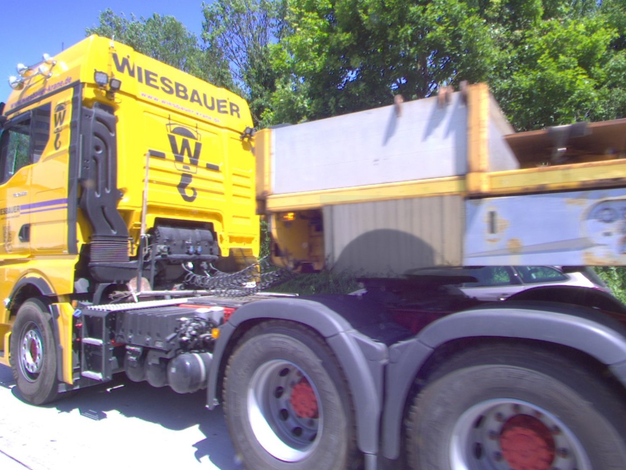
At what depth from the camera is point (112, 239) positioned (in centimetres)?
438

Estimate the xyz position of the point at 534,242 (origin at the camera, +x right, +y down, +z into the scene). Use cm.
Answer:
(107, 4, 196)

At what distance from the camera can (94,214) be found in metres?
4.25

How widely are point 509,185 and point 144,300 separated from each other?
381 centimetres

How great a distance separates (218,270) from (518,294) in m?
3.92

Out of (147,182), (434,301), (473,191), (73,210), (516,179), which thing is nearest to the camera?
(516,179)

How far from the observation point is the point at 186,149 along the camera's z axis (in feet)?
16.7

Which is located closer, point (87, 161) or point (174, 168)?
point (87, 161)

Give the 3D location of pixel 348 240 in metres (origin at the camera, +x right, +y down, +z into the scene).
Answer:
(0.24, 0.04, 2.78)

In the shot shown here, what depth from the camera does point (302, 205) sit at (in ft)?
7.98

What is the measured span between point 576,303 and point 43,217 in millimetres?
4988

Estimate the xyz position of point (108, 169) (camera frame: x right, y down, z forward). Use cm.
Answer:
(-200, -62, 434)

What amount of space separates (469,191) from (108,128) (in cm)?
376

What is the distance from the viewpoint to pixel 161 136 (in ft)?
16.1

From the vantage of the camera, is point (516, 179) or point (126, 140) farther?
point (126, 140)

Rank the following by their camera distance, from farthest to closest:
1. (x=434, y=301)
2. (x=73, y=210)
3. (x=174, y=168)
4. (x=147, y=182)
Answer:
1. (x=174, y=168)
2. (x=147, y=182)
3. (x=73, y=210)
4. (x=434, y=301)

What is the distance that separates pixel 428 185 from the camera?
2.06 m

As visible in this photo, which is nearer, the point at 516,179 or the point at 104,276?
the point at 516,179

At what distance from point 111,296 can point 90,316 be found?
0.90ft

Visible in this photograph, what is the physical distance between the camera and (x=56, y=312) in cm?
409

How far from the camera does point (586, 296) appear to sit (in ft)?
10.0

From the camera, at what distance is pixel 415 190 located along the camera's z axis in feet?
6.65

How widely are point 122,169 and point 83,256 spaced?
37.3 inches
